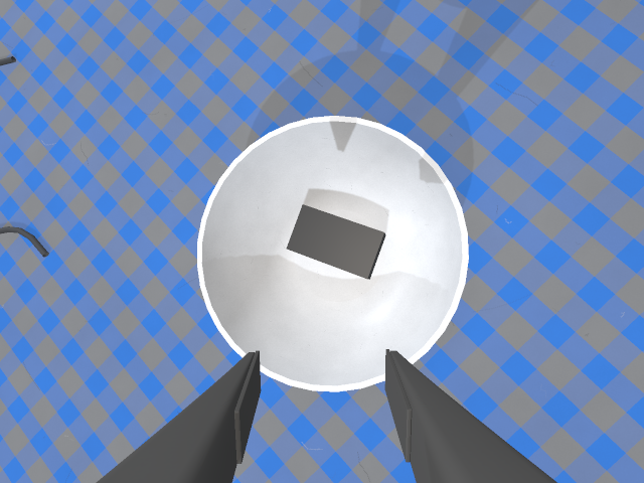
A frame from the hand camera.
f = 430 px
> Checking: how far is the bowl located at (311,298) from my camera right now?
0.266 m.
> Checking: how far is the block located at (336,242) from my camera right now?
0.251 m.
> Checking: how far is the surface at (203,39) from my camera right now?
0.305 m.
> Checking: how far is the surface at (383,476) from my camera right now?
0.252 m.
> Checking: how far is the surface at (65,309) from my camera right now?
0.307 m.
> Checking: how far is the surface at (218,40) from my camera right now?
0.303 m.
